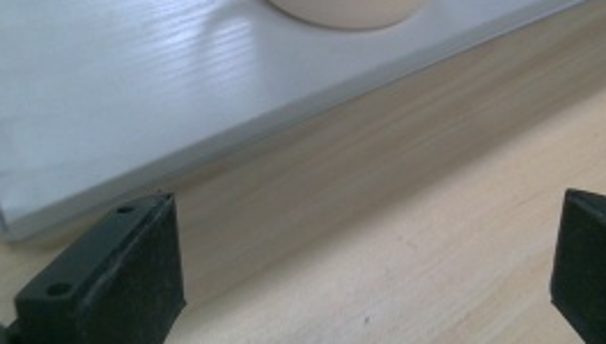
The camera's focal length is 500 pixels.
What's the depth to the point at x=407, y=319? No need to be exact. Roughly 15 centimeters.
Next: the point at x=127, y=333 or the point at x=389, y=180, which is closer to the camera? The point at x=127, y=333.
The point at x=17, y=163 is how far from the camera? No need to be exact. Roughly 15 centimeters.
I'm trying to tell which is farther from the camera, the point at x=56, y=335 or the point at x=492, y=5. The point at x=492, y=5.
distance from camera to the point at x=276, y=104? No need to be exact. Roughly 18 centimeters.
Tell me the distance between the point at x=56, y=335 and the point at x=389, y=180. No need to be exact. Roughly 13 centimeters.
